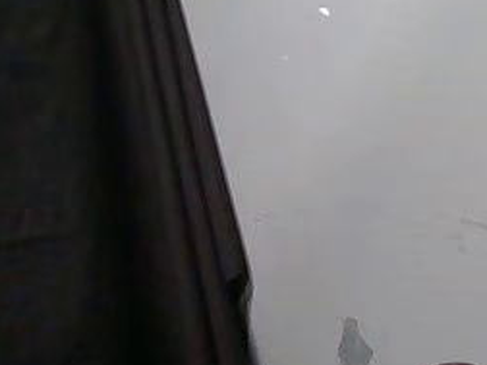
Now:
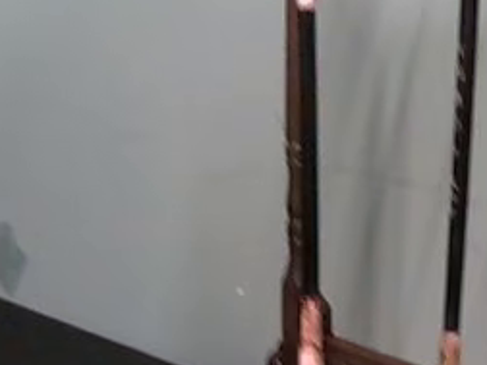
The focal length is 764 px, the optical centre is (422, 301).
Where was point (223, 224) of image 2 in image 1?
out of view
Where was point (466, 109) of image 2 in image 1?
out of view
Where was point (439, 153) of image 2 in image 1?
out of view
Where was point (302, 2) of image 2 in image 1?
out of view
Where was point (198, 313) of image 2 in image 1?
out of view
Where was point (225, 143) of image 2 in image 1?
out of view
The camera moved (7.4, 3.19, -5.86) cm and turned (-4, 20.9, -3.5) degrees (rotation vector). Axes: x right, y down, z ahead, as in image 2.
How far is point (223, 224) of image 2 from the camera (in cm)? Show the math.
Same point in image 1: out of view, so can't triangulate
Depth ≈ 57.9 cm
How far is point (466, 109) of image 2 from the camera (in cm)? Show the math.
Same point in image 1: out of view, so can't triangulate
Depth ≈ 30.4 cm
